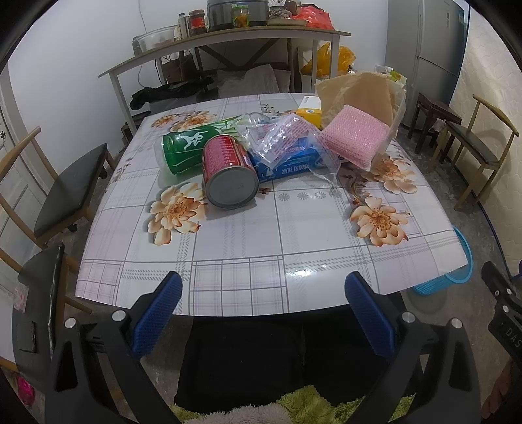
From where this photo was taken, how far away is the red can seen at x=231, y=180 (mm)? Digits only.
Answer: 220
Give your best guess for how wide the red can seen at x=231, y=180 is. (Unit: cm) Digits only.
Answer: 5.7
